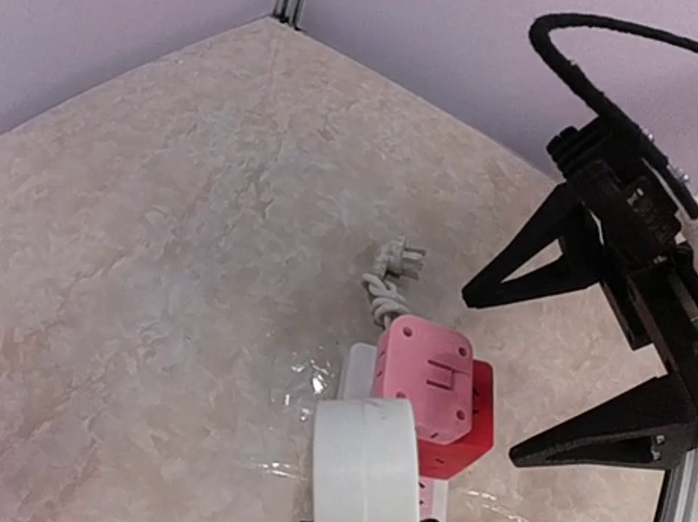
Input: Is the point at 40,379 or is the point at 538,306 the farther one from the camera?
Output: The point at 538,306
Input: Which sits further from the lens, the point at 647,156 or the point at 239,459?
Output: The point at 239,459
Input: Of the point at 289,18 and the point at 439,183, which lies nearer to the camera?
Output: The point at 439,183
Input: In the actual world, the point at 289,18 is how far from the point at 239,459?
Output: 69 centimeters
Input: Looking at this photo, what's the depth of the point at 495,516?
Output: 34 centimeters
